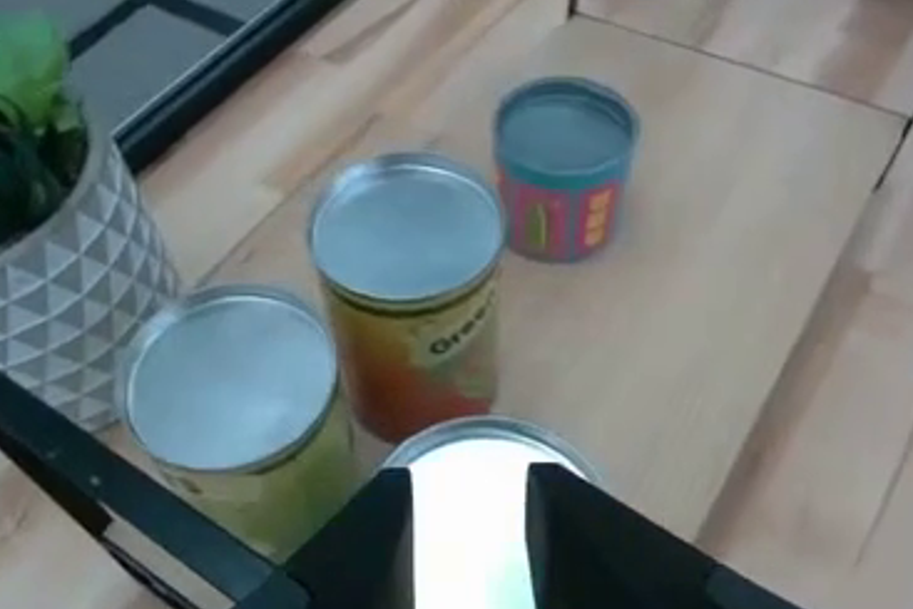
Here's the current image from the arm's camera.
I'm about to grab the blue-topped can located at x=565, y=120. How wide is it in centimetres?
about 5.6 cm

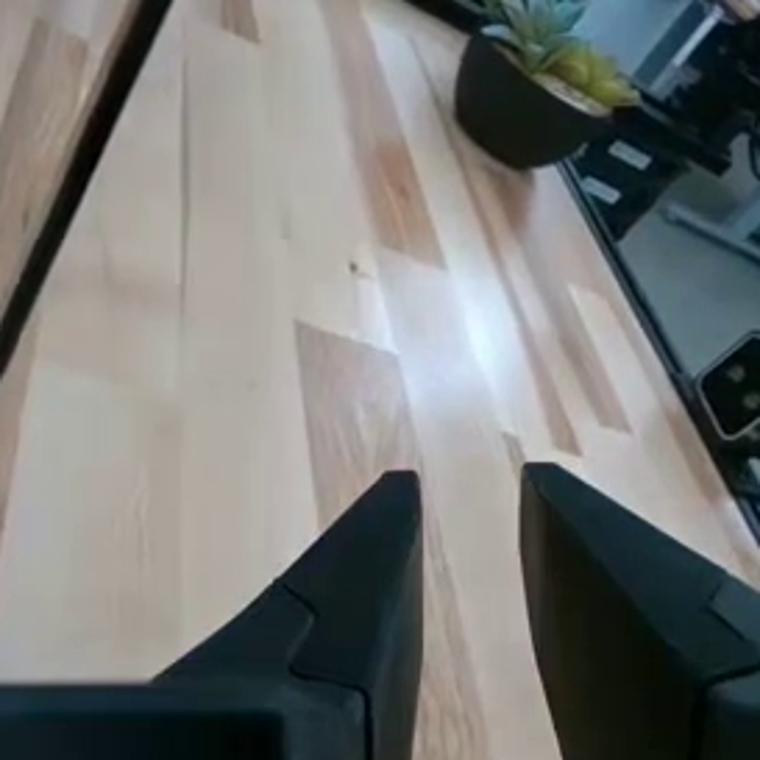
I'm about to grab the pot located at x=521, y=121. How wide is it in centimetres?
about 5.3 cm

